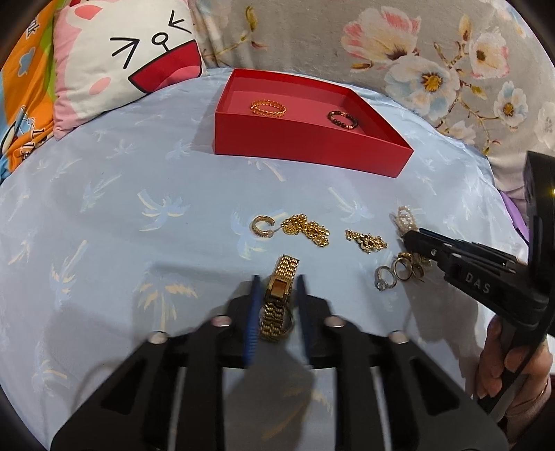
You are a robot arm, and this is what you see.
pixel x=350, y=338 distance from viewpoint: 67 millimetres
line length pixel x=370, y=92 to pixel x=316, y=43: 184 millimetres
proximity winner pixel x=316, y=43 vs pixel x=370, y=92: pixel x=316, y=43
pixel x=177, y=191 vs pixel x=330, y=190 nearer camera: pixel x=177, y=191
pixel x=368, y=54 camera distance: 357 millimetres
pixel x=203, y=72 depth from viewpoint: 376 millimetres
